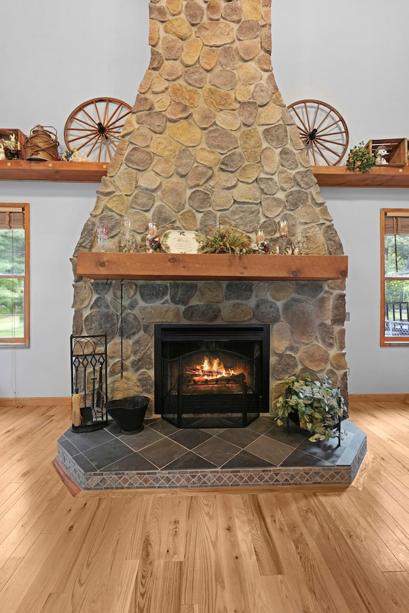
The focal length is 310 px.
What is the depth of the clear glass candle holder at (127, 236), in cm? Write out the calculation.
Endpoints: (127, 216), (126, 253)
Real span ≈ 27.6 cm
Span in the image = √((127 − 126)² + (253 − 216)²) = 37 px
Distance from the camera = focal length × real span / span in the image = 310 × 27.6 / 37 = 231.2 cm
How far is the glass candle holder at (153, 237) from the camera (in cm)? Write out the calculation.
Endpoints: (151, 222), (154, 252)
Real span ≈ 22.8 cm
Span in the image = √((154 − 151)² + (252 − 222)²) = 30 px
Distance from the camera = focal length × real span / span in the image = 310 × 22.8 / 30 = 235.6 cm
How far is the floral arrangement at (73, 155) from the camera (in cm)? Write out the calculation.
Endpoints: (58, 159), (87, 159)
Real span ≈ 28.2 cm
Span in the image = 87 − 58 = 29 px
Distance from the camera = focal length × real span / span in the image = 310 × 28.2 / 29 = 301.4 cm
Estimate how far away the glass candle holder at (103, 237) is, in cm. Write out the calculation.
Endpoints: (102, 223), (102, 252)
Real span ≈ 21.1 cm
Span in the image = 252 − 223 = 29 px
Distance from the camera = focal length × real span / span in the image = 310 × 21.1 / 29 = 225.6 cm
